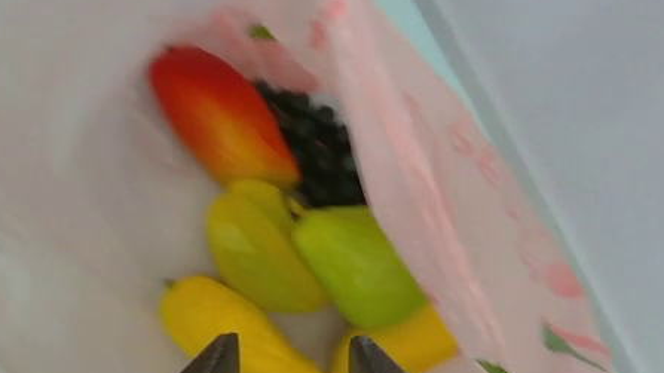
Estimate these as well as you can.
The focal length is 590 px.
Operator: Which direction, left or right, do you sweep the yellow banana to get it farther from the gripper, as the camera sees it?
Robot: left
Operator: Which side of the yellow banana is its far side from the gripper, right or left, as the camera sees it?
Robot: left
